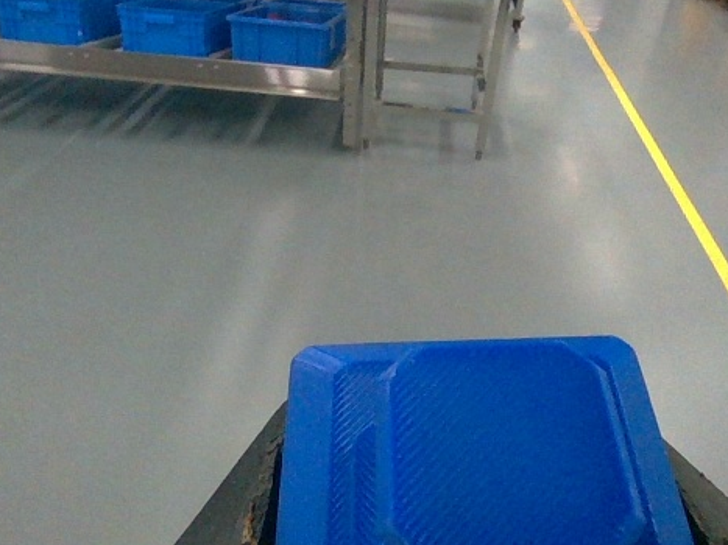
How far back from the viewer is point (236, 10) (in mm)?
2543

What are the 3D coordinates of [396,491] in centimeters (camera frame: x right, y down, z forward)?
(0.3, 2.3, 6.5)

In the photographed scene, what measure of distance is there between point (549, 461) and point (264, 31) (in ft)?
7.655

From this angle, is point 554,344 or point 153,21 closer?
point 554,344

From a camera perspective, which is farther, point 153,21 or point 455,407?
point 153,21

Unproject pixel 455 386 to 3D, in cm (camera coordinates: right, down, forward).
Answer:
(1.1, 1.3, 7.3)

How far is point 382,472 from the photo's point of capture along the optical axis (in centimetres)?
6.7

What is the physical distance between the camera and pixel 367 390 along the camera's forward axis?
0.075 m

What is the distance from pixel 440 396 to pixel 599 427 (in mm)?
19

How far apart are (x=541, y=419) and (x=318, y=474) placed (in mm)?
26

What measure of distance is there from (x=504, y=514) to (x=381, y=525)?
0.042ft

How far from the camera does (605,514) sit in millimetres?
64

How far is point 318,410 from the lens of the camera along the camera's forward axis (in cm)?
7.6

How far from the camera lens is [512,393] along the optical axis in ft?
0.237

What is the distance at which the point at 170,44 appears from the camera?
90.57 inches

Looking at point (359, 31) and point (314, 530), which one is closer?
point (314, 530)

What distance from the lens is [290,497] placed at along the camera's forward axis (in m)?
0.070

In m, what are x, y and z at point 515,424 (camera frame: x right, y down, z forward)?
(0.017, 0.017, 0.070)

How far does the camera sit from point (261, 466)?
0.078m

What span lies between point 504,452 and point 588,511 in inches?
0.41
